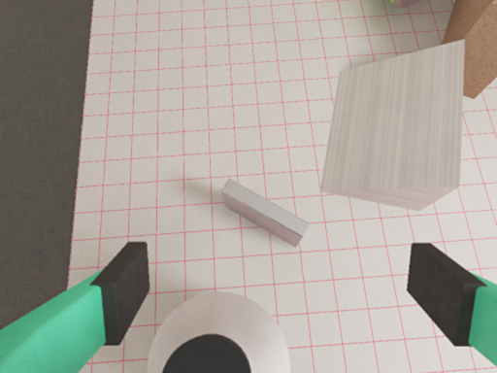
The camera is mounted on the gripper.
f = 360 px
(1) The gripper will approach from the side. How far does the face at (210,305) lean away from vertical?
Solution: 32 degrees
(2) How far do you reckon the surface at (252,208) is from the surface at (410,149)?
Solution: 0.12 m
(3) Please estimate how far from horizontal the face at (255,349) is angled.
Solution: 58 degrees
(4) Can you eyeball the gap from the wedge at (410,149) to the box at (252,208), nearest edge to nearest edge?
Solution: 0.04 m
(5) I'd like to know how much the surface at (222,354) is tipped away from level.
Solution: 0 degrees
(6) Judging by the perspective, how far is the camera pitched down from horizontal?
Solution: 71 degrees
